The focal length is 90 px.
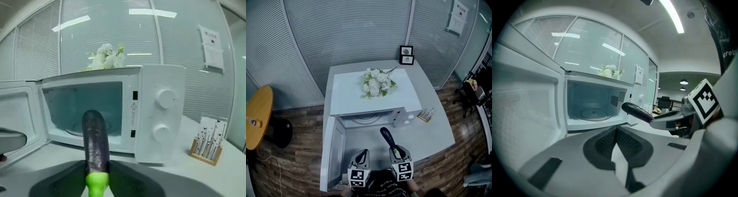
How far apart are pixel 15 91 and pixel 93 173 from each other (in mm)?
307

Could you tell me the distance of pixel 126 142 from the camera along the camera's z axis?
25.3cm

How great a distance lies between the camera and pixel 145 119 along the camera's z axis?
0.22 metres

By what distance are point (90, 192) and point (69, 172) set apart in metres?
0.05

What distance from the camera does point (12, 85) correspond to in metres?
0.15

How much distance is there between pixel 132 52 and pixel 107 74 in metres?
0.77

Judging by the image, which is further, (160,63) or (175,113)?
(160,63)

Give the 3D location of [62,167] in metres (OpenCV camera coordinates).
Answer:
(-0.054, 0.064, 0.061)

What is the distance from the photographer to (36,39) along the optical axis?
895 mm

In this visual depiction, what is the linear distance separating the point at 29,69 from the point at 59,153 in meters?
1.47

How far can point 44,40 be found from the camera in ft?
2.94

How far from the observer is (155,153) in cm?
21.8

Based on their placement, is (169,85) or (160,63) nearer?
(169,85)

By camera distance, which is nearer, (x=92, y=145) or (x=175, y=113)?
(x=92, y=145)

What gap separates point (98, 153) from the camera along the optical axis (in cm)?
9.8

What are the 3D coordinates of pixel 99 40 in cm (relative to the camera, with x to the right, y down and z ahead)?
(-20.8, -59.6, 89.3)

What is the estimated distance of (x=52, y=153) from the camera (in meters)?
0.22

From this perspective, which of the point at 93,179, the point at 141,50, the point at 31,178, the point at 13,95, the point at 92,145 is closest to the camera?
the point at 31,178

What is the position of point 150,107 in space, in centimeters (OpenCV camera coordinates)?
(6.1, 1.9, 21.1)

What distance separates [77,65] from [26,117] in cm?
84.9

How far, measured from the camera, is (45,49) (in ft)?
2.98

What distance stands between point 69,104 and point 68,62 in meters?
0.70

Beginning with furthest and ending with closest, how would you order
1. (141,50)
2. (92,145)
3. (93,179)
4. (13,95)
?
(141,50)
(13,95)
(92,145)
(93,179)
